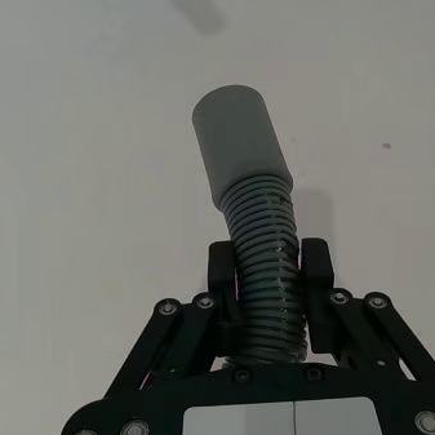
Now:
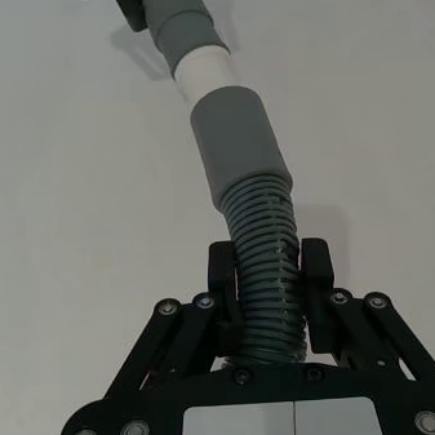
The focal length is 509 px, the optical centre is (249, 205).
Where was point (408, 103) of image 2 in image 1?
[359, 17]
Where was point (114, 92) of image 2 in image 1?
[39, 4]
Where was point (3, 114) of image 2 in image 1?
out of view
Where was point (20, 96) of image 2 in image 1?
out of view
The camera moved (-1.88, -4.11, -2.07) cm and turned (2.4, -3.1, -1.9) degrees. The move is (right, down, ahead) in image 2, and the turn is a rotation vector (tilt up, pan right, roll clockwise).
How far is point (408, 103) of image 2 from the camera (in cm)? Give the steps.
Same point in image 1: (359, 17)
Lens distortion: small
Without the rotation = (359, 17) rotated by (-2.4, 3.1, 1.9) degrees = (392, 43)
Disparity in y = 43 - 103 = -60 px
Pixels from centre = 43 - 205 = -162 px
Depth = (focal length * move down - pixels from centre * move ahead) / disparity = (509 * (-4.11) - (-162) * (-2.07)) / (-60) = (-2091.99 - 335.34) / (-60) = -2427.33 / (-60) = 40.5 cm
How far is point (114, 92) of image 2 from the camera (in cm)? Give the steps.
Same point in image 1: (39, 4)
Lens distortion: small
Without the rotation = (39, 4) rotated by (-2.4, 3.1, 1.9) degrees = (80, 26)
Disparity in y = 26 - 92 = -66 px
Pixels from centre = 26 - 205 = -179 px
Depth = (focal length * move down - pixels from centre * move ahead) / disparity = (509 * (-4.11) - (-179) * (-2.07)) / (-66) = (-2091.99 - 370.53) / (-66) = -2462.52 / (-66) = 37.3 cm
